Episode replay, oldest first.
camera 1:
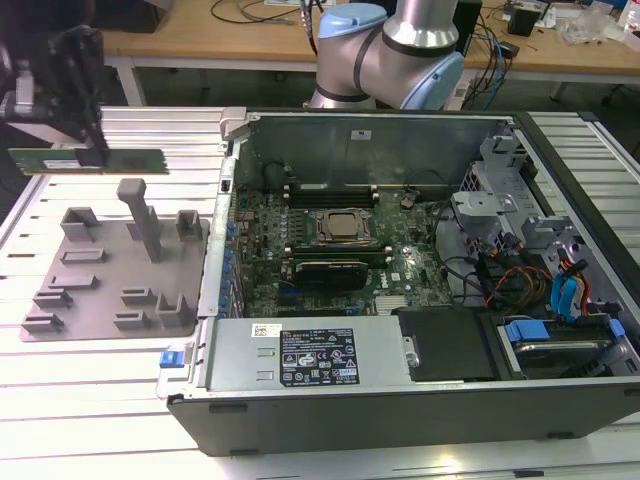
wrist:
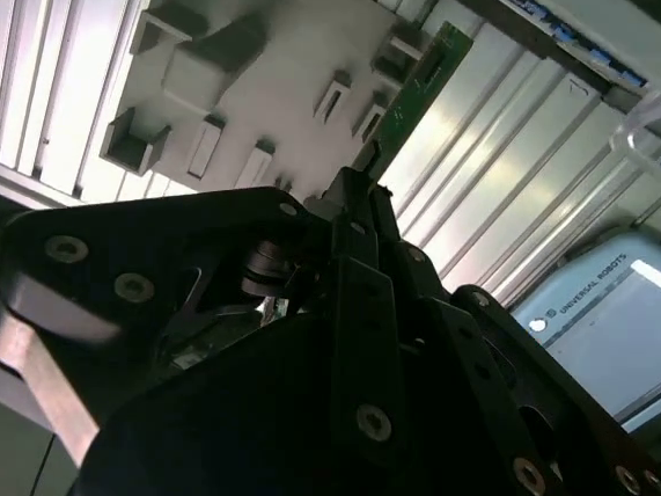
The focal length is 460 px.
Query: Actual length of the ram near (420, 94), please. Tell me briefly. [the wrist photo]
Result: Best guess, 5.7 cm.
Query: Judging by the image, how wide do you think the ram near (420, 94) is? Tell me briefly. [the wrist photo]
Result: About 1.2 cm, judging by the image.
